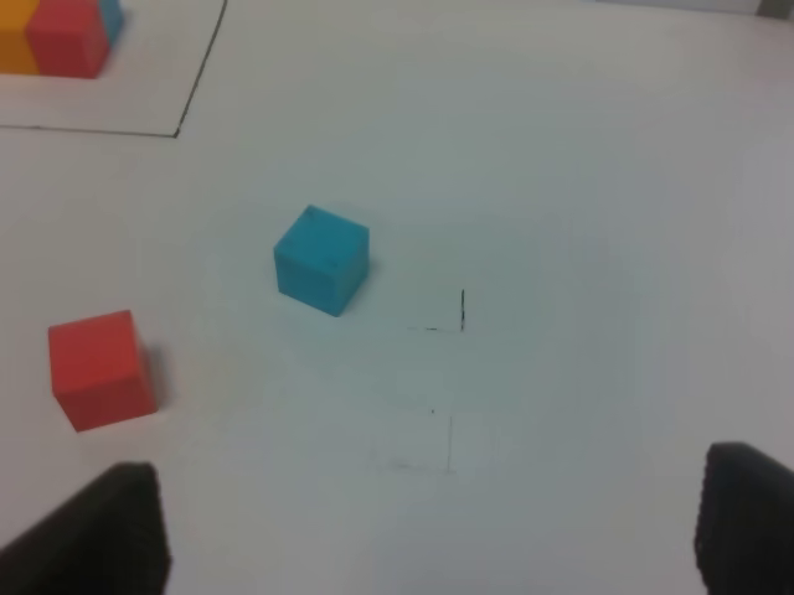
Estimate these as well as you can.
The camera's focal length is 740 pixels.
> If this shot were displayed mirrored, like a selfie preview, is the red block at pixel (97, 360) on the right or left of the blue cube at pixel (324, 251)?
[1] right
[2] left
[1]
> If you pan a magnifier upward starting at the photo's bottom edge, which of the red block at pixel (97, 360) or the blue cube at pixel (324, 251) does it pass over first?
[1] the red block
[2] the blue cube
[1]
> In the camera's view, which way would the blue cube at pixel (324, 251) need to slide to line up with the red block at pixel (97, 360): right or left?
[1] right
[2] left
[2]
